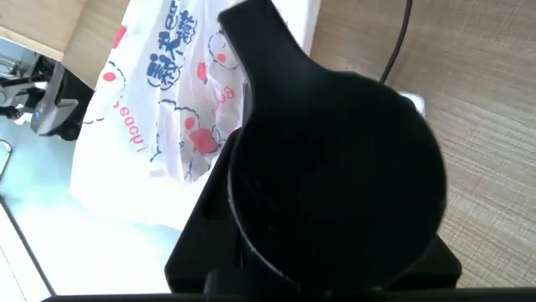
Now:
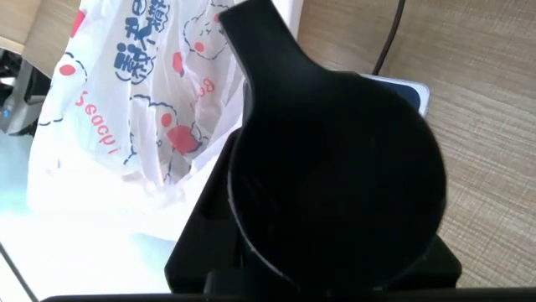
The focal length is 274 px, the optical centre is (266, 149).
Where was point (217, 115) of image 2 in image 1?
[235, 119]
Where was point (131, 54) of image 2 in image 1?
[162, 64]
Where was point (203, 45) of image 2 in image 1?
[226, 56]
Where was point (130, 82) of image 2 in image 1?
[159, 88]
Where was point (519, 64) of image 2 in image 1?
[513, 79]
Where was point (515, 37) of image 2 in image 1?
[509, 55]
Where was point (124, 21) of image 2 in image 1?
[157, 35]
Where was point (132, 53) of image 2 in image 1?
[163, 62]
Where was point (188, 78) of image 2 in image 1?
[210, 85]
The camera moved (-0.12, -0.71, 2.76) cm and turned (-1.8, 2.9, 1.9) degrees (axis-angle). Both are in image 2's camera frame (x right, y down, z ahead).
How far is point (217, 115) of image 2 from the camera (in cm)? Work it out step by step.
Match in image 1: (235, 119)
Lens distortion: small
Corrected for the turn = (235, 119) rotated by (1.8, -2.9, -1.9) degrees = (220, 111)
Shift in y = 111 - 115 = -4 px, too small to triangulate
Estimated depth: about 32.0 cm
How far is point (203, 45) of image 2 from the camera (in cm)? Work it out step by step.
Match in image 1: (226, 56)
Lens distortion: small
Corrected for the turn = (226, 56) rotated by (1.8, -2.9, -1.9) degrees = (208, 47)
Shift in x = 208 - 203 = 5 px, too small to triangulate
Estimated depth: about 32.3 cm
